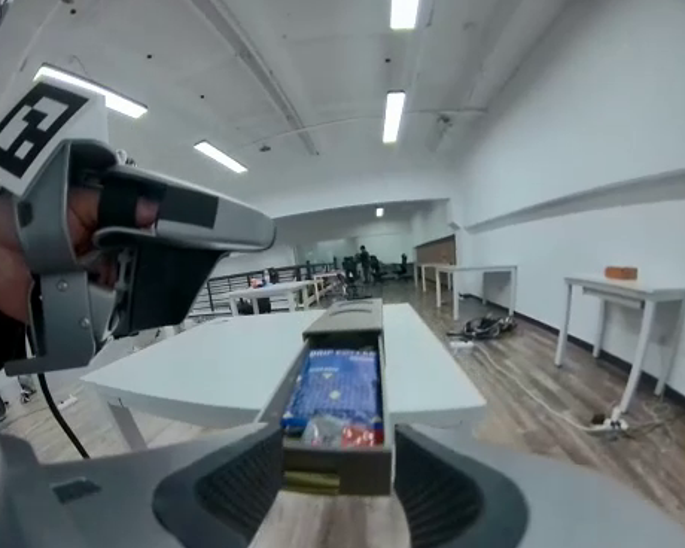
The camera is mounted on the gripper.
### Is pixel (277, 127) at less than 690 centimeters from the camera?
Yes

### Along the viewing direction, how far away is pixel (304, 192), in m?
4.835

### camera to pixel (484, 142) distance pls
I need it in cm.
302.3

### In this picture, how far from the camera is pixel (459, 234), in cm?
440.7

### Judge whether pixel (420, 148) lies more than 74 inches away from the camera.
Yes

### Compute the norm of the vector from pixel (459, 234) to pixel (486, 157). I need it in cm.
167.9

